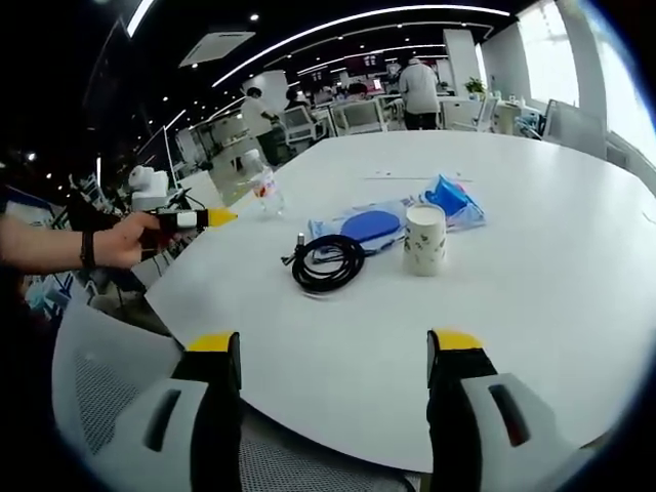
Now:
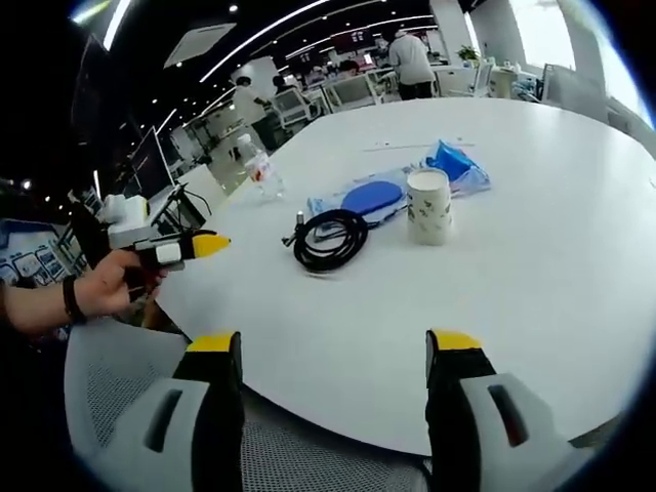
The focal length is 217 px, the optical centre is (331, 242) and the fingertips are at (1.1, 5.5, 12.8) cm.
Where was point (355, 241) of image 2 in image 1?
[351, 266]
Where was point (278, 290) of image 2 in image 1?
[274, 307]
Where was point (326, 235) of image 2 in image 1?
[324, 258]
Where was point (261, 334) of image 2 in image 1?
[256, 348]
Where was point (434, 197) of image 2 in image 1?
[430, 231]
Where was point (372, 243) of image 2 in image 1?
[368, 270]
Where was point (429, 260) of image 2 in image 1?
[423, 290]
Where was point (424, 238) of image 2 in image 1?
[418, 269]
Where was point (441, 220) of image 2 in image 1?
[435, 254]
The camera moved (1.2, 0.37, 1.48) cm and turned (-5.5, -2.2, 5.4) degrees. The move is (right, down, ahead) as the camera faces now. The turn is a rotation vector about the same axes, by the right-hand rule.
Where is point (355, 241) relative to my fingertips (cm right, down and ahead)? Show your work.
Same point in image 1: (351, 266)
Lens distortion: small
Without the rotation = (351, 266) rotated by (5.5, 2.2, -5.4) degrees = (360, 243)
Parallax in x = 360 - 355 = 5 px, too small to triangulate
Depth ~ 29.5 cm
Right of the camera = (x - centre x) * depth / focal length = (355 - 331) * 29.5 / 217 = 3.3 cm
Down from the camera = (y - centre y) * depth / focal length = (241 - 242) * 29.5 / 217 = -0.1 cm
From the fingertips = (right, down, depth) - fingertips = (3.3, -0.1, 29.5) - (1.1, 5.5, 12.8) = (2.2, -5.6, 16.7) cm
Between the fingers? no
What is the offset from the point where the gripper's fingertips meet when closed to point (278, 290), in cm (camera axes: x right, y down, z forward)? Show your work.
Same point in image 1: (274, 307)
Lens distortion: small
Without the rotation = (274, 307) rotated by (5.5, 2.2, -5.4) degrees = (289, 289)
Parallax in x = 289 - 278 = 11 px
Pixels from centre = 289 - 331 = -42 px
Depth = (focal length * move right - pixels from centre * move ahead) / parallax = (217 * 1.2 - (-42) * 1.48) / 11 = (260.4 - (-62.16)) / 11 = 322.56 / 11 = 29.3 cm
Right of the camera ~ -7.5 cm
Down from the camera ~ 6.8 cm
From the fingertips = (right, down, depth) - fingertips = (-7.5, 6.8, 29.3) - (1.1, 5.5, 12.8) = (-8.6, 1.3, 16.5) cm
Between the fingers? no
